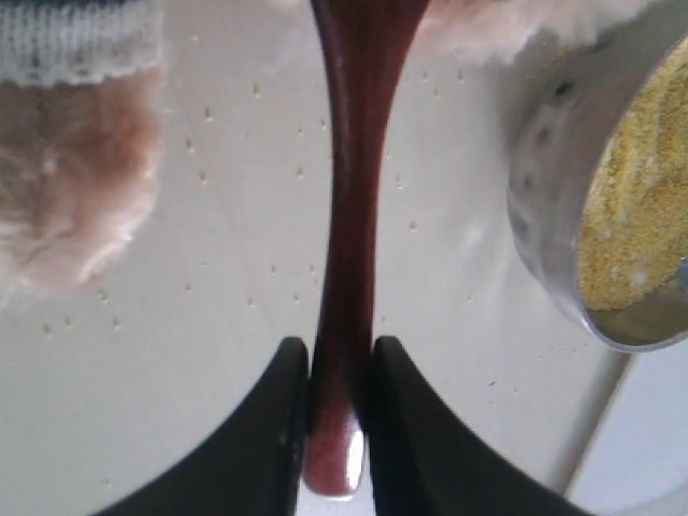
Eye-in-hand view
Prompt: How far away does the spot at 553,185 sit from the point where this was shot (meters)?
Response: 0.177 m.

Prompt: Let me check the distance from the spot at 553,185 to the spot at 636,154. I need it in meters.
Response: 0.059 m.

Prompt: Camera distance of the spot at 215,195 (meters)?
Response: 0.182 m.

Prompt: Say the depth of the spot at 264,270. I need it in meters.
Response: 0.202 m.

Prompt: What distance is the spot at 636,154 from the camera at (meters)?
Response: 0.211 m.

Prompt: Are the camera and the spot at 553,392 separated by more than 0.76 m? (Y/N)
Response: N.

